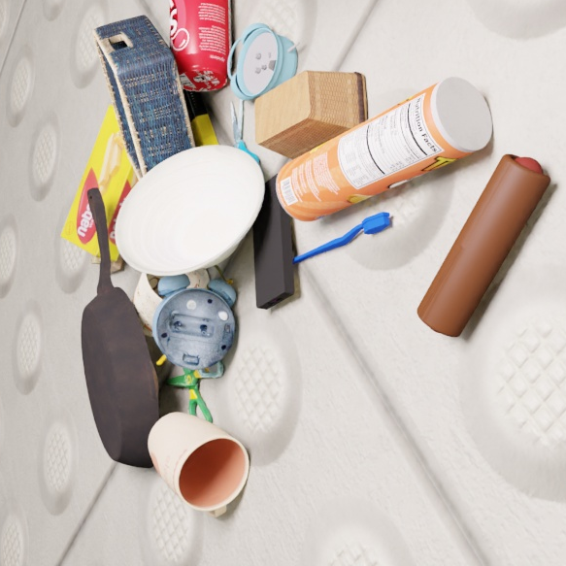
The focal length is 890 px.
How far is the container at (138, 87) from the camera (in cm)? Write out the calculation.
Endpoints: (123, 19), (162, 161)
Physical size ~ 17.6 cm
Size in pixels = sqrt((162 - 123)**2 + (161 - 19)**2) = 147 px
Distance = focal length * physical size / size in pixels = 890 * 17.6 / 147 = 106.6 cm
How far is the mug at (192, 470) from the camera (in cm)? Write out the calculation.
Endpoints: (151, 428), (241, 492)
Physical size ~ 12.0 cm
Size in pixels = sqrt((241 - 151)**2 + (492 - 428)**2) = 110 px
Distance = focal length * physical size / size in pixels = 890 * 12.0 / 110 = 97.1 cm
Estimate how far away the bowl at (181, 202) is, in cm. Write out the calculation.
Endpoints: (119, 210), (260, 210)
Physical size ~ 15.4 cm
Size in pixels = 260 - 119 = 141 px
Distance = focal length * physical size / size in pixels = 890 * 15.4 / 141 = 97.2 cm
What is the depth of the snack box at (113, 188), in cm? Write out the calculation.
Endpoints: (112, 105), (63, 239)
Physical size ~ 19.5 cm
Size in pixels = sqrt((112 - 63)**2 + (239 - 105)**2) = 143 px
Distance = focal length * physical size / size in pixels = 890 * 19.5 / 143 = 121.4 cm
